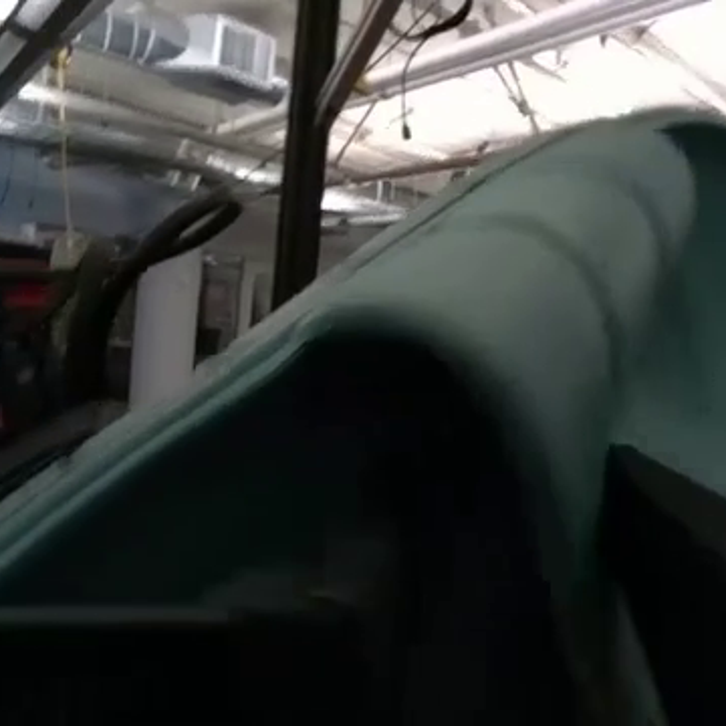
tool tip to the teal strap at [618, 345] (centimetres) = 3
